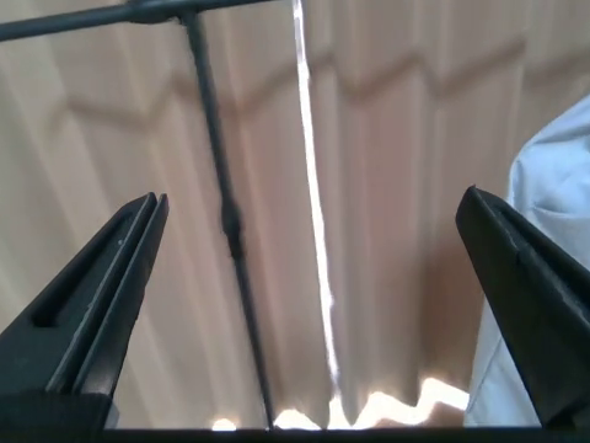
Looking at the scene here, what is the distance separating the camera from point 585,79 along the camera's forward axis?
2.586 ft

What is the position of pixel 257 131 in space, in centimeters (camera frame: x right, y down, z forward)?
(-7.1, -17.0, 75.5)

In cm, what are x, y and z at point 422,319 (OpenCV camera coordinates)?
(32.0, 24.7, 102.6)

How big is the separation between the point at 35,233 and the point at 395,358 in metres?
0.912

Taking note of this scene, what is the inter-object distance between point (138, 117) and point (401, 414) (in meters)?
1.057

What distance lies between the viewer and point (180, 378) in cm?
101.8

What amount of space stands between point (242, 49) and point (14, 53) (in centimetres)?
35.5

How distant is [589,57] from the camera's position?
0.769 m

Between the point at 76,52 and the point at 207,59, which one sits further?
the point at 76,52

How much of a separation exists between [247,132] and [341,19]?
0.254m

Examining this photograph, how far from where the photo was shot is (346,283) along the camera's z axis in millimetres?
899

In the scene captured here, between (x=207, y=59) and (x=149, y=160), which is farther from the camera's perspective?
(x=149, y=160)

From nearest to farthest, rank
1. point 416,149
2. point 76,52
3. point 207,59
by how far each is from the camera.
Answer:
point 207,59, point 76,52, point 416,149

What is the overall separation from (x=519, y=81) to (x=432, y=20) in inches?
8.29

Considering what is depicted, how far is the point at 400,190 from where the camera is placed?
32.51 inches

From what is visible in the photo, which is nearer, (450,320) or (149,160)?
(149,160)

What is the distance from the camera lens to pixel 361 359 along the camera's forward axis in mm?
1067

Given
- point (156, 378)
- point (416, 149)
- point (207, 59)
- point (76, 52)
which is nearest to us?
point (207, 59)

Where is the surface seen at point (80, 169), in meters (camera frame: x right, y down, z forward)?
(-0.377, -0.092, 0.693)

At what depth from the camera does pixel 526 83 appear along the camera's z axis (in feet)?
2.462

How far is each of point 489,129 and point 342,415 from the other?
0.849 meters

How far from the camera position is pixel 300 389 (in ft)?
3.658

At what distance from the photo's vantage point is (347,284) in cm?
90.2
